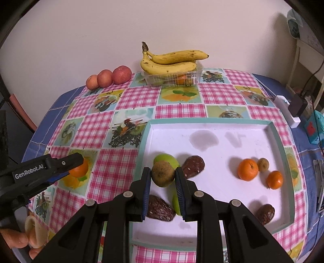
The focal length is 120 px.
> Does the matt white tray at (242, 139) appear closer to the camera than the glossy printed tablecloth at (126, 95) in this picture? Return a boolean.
True
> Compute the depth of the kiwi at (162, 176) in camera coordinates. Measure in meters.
Relative to the camera, the kiwi at (162, 176) sits at a depth of 0.113 m.
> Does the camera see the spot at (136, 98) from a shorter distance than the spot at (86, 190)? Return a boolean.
False
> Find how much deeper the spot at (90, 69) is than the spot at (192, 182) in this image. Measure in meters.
The distance from the camera to the spot at (90, 69) exceeds that to the spot at (192, 182) by 0.381 m.
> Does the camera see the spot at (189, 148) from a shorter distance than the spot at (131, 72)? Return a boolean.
True
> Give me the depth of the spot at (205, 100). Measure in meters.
In camera coordinates, the spot at (205, 100) has a depth of 0.297 m.
